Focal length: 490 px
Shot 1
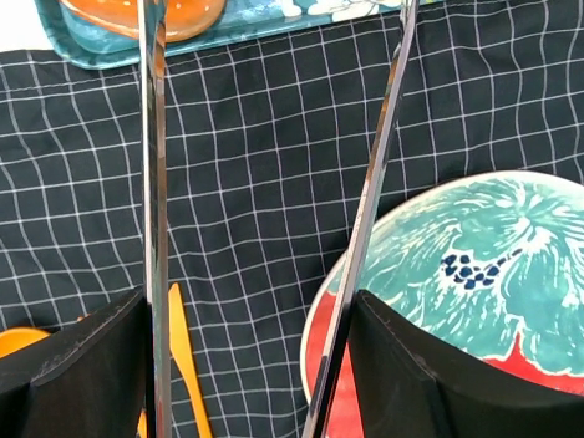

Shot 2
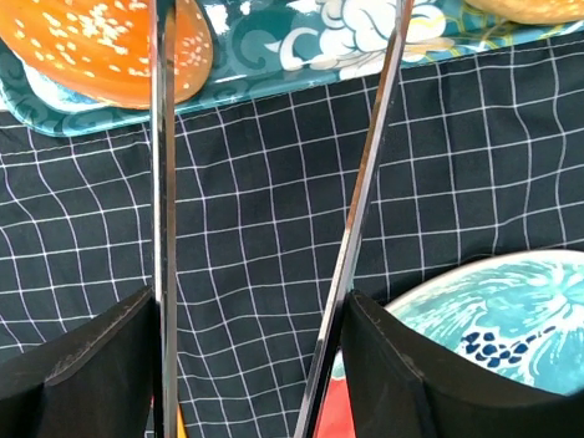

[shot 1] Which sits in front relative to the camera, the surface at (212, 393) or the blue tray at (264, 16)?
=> blue tray at (264, 16)
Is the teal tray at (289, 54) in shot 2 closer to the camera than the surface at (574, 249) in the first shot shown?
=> Yes.
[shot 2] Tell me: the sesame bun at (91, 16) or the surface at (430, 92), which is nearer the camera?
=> sesame bun at (91, 16)
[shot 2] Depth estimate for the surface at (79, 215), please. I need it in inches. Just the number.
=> 8.9
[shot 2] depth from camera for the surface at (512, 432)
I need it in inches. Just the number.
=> 1.8
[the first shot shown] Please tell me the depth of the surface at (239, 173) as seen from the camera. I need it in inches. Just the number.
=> 10.4
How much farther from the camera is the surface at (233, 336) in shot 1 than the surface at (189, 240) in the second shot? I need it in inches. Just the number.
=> 2.7
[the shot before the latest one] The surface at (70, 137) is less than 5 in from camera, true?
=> No.
